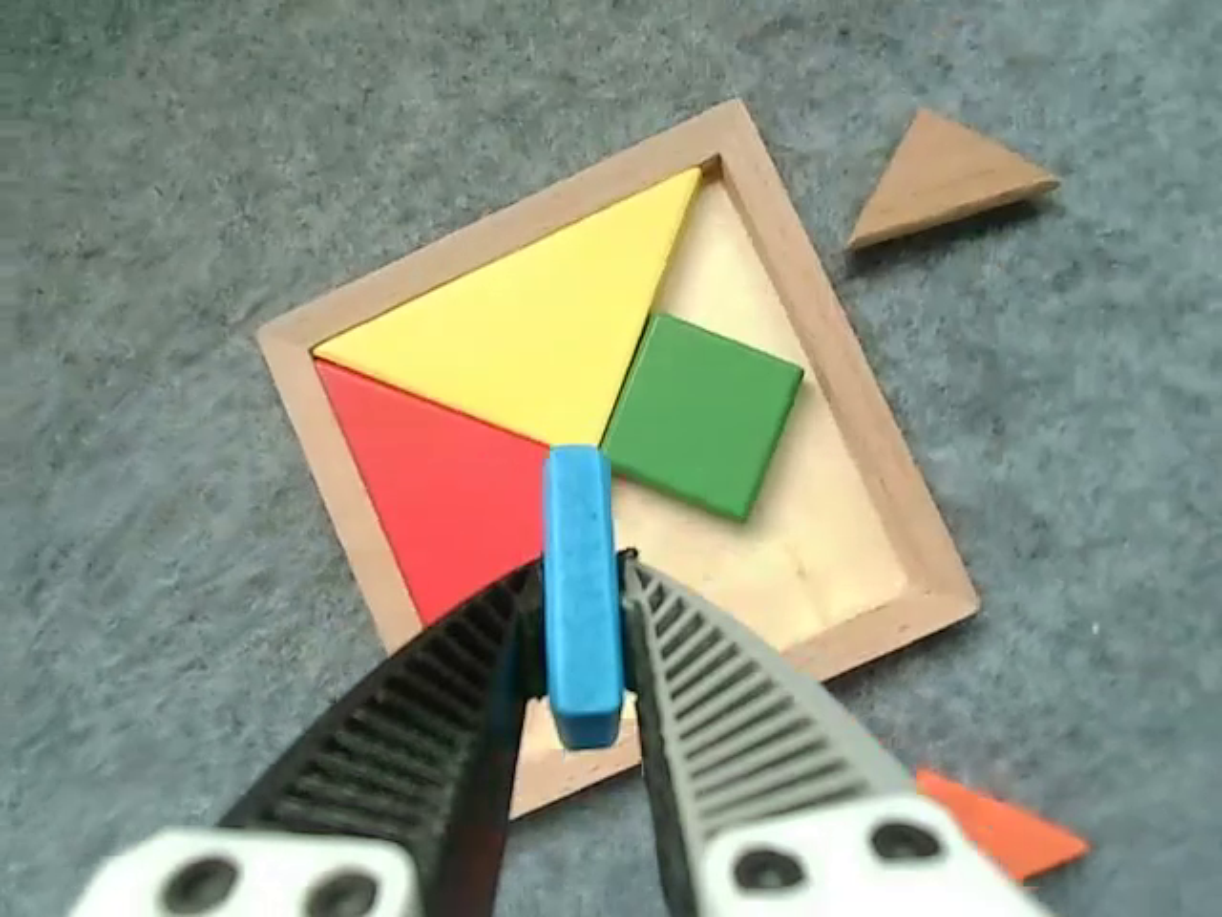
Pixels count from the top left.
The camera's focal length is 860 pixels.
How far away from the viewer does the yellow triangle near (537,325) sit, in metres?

0.190

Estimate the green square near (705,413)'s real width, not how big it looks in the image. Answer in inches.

1.4

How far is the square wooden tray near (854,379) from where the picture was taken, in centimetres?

18.6

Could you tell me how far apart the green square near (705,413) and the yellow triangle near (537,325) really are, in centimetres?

4.2

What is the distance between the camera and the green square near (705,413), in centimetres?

18.6

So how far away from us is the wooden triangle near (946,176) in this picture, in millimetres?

186

